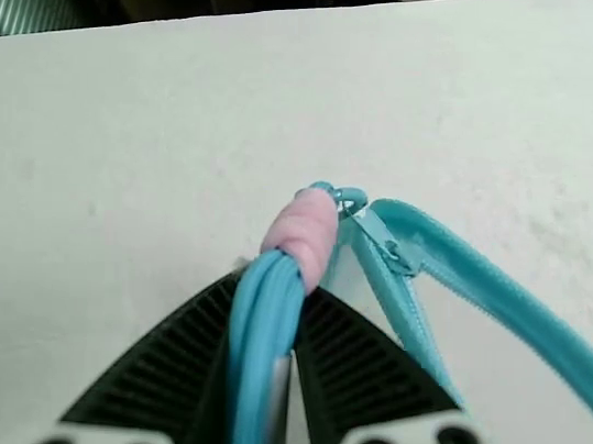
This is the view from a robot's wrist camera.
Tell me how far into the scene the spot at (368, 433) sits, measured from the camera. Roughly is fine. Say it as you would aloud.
eight centimetres
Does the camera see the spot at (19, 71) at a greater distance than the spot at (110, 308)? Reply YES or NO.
YES
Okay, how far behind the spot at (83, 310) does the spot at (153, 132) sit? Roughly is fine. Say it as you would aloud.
eight centimetres
